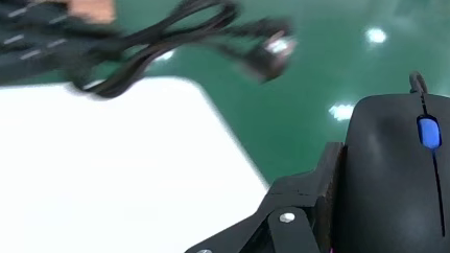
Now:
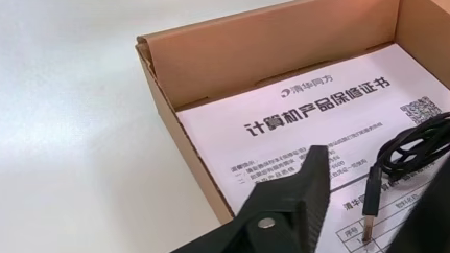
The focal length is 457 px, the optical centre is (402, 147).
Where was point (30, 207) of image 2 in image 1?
out of view
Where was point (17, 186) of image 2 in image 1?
out of view
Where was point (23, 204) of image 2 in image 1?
out of view
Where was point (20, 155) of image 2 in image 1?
out of view
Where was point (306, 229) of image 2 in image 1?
on the gripper
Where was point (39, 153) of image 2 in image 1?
out of view
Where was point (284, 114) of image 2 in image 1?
out of view
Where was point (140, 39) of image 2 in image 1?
out of view
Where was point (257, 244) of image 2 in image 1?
on the gripper
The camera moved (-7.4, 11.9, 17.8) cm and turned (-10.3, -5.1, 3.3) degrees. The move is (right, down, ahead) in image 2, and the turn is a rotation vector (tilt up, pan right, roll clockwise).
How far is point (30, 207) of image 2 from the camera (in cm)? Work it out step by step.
Match in image 1: out of view, so can't triangulate
Depth: about 21.0 cm
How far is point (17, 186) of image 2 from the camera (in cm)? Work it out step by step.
Match in image 1: out of view, so can't triangulate
Depth: about 21.5 cm
